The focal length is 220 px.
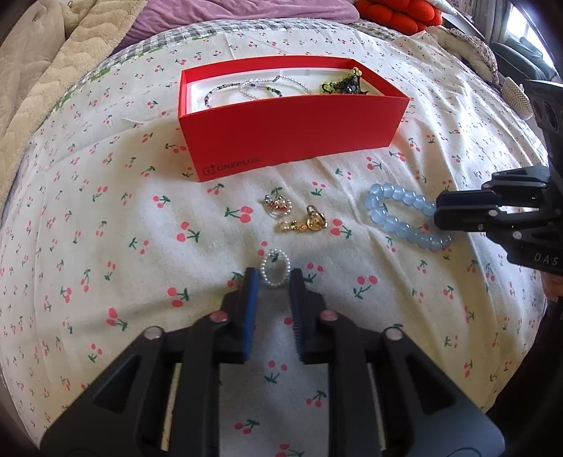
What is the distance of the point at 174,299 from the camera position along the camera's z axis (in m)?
0.11

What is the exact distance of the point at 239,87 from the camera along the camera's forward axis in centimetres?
15.7

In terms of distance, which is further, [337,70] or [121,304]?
[337,70]

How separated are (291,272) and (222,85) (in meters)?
0.16

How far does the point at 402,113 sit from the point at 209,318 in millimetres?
201

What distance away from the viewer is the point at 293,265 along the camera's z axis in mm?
124

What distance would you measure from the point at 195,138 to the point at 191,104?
0.134ft

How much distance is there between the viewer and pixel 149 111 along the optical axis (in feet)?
0.62

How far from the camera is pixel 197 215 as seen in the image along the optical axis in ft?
0.44

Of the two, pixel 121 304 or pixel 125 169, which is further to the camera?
pixel 125 169

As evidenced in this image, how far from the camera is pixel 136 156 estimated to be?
0.15 metres

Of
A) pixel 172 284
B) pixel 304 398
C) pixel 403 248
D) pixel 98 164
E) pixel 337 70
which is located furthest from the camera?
pixel 337 70

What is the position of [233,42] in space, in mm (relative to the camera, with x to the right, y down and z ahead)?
(-64, -295, 261)

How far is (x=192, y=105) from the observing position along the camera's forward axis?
0.440 ft

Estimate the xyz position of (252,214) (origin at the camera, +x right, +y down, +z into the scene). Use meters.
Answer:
(-0.012, -0.005, 0.138)

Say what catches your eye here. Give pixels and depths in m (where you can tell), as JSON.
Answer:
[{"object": "bracelet", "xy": [391, 222]}, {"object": "small red-and-silver trinket", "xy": [278, 206], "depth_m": 0.142}, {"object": "open red box", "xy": [292, 130], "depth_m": 0.137}, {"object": "small pearl ring", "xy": [275, 267]}]

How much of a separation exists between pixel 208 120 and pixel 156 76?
24.5 centimetres

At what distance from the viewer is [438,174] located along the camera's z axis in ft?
0.50
